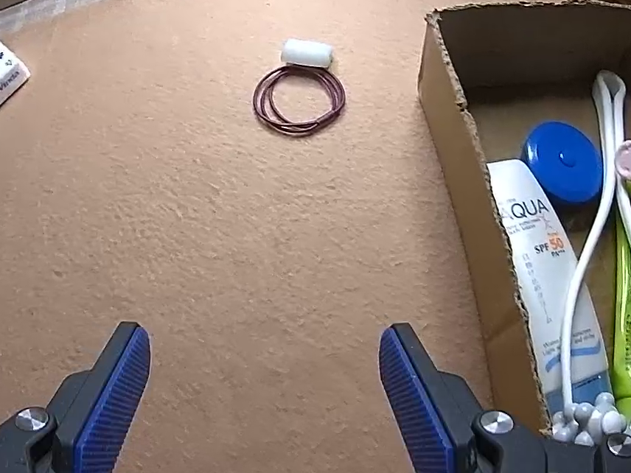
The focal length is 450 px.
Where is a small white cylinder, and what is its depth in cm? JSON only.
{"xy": [309, 51], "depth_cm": 26.9}
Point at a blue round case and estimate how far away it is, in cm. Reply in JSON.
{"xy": [559, 163], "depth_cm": 20.0}
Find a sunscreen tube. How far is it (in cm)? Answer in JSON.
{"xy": [553, 285], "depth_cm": 16.5}
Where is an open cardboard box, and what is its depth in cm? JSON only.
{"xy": [451, 116], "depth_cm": 19.3}
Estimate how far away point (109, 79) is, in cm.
30.6
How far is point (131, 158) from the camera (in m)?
0.272
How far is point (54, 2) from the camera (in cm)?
37.4
